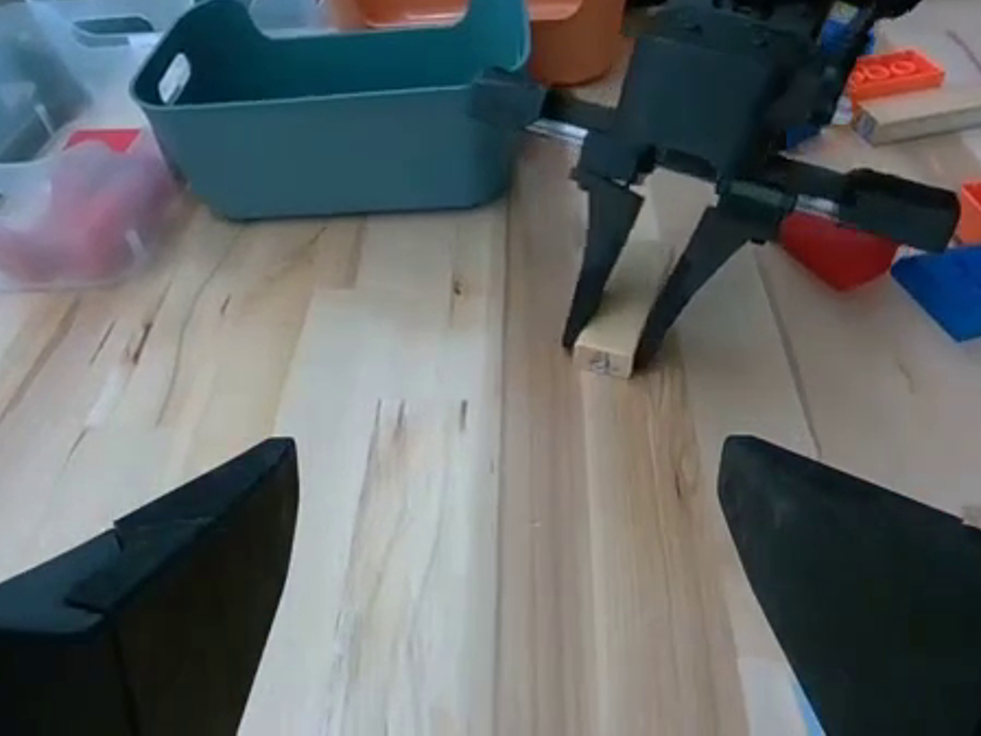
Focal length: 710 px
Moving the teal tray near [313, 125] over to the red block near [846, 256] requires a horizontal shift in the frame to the right.
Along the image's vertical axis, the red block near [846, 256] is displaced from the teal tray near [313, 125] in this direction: down.
